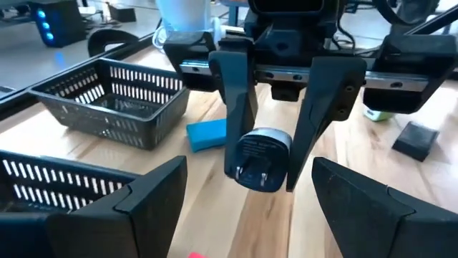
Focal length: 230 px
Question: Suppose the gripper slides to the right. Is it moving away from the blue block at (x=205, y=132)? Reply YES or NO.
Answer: YES

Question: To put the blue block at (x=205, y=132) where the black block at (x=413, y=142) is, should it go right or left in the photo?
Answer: right

